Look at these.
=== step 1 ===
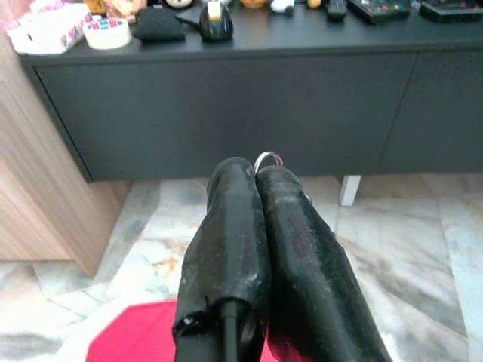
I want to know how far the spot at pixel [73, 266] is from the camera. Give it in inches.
around 36.3 inches
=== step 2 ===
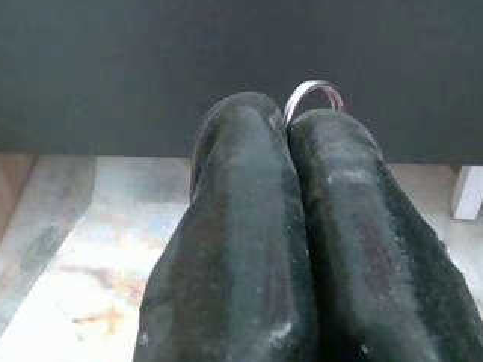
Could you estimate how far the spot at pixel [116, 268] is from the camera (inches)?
around 39.3 inches
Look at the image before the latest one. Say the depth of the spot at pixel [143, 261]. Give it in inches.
around 36.1 inches
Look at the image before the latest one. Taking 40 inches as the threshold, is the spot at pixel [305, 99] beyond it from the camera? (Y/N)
N
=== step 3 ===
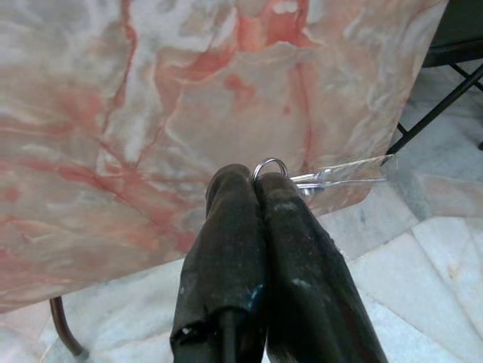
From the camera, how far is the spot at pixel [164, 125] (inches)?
around 13.6 inches
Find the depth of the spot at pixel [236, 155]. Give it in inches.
around 16.3 inches
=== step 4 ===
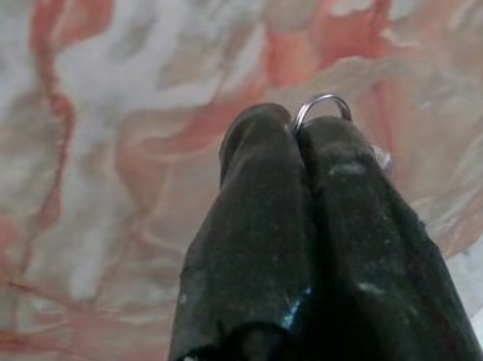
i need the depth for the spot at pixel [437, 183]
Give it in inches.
around 16.6 inches
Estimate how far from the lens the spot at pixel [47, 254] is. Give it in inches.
around 10.9 inches
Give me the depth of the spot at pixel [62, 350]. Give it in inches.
around 14.1 inches
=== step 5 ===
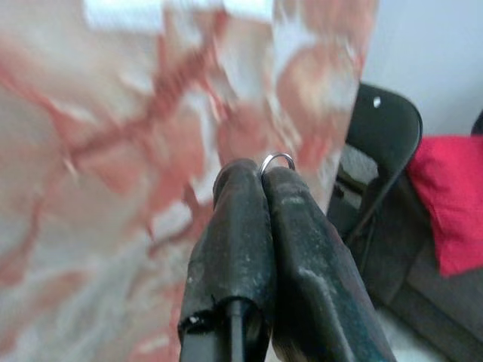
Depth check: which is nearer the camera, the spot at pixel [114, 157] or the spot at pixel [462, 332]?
the spot at pixel [114, 157]
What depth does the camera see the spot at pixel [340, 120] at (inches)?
around 11.0 inches
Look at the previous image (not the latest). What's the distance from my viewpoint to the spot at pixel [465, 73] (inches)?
around 12.6 inches
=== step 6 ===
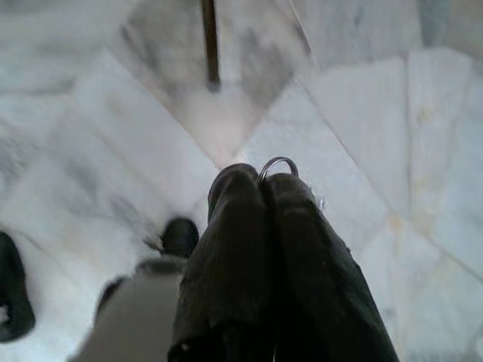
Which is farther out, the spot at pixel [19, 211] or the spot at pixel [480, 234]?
the spot at pixel [480, 234]
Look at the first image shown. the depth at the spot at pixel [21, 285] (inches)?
around 34.8 inches
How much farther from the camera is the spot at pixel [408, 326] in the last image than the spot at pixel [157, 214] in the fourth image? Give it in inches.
16.7 inches
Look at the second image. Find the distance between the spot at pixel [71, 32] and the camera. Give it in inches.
around 27.9 inches
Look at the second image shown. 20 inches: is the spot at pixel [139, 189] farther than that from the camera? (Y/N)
Y
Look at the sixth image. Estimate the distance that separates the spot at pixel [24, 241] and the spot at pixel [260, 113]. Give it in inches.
around 19.5 inches
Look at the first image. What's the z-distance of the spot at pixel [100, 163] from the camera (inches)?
around 32.1 inches
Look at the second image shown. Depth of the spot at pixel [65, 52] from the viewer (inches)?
around 28.7 inches
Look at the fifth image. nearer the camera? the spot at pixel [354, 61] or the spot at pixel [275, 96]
the spot at pixel [275, 96]
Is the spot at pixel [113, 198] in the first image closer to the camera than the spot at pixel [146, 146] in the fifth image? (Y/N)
N
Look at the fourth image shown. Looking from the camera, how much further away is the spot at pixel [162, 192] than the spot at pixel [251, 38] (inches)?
around 2.1 inches
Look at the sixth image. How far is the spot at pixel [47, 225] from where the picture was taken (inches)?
around 24.4 inches
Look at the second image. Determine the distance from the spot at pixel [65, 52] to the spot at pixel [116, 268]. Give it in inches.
around 15.8 inches
